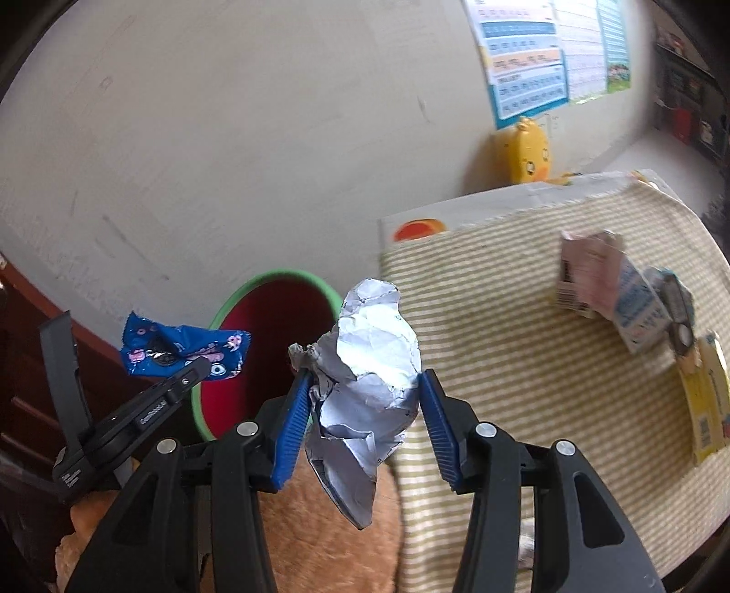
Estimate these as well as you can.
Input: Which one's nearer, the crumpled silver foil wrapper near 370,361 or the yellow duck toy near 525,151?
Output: The crumpled silver foil wrapper.
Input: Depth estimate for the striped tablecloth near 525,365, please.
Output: ~222 mm.
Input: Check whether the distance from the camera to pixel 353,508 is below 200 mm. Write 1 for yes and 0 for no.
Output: 1
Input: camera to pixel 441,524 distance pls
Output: ~174 mm.
